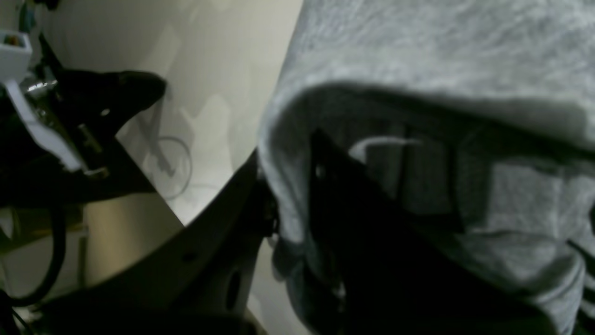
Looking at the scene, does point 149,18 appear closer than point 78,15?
Yes

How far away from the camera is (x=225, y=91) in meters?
0.220

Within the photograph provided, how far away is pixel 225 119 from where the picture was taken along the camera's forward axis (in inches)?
8.82

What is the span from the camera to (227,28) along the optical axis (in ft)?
0.685

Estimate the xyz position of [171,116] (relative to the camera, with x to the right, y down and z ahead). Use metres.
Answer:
(-0.139, -0.056, 0.277)

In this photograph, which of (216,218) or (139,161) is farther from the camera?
(139,161)

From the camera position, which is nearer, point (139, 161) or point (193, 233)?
point (193, 233)

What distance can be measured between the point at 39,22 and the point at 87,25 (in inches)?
10.86

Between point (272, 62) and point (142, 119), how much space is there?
222mm

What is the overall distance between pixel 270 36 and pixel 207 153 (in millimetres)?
124

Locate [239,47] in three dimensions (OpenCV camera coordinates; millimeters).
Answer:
(-48, -96, 204)

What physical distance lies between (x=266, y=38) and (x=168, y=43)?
5.54 inches

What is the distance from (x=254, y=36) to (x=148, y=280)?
0.187 m

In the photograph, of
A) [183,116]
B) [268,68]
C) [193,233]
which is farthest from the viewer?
[183,116]

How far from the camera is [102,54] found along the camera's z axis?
364mm

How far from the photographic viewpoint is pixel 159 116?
29.3cm

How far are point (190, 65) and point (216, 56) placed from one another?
4.0 centimetres

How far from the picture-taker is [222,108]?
0.735ft

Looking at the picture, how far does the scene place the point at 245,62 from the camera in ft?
0.658

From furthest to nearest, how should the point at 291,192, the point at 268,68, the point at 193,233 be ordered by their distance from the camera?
the point at 268,68
the point at 291,192
the point at 193,233

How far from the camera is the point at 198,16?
0.228 meters

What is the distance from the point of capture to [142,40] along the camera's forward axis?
293mm

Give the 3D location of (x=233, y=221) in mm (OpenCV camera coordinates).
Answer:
(-17, 14, 67)
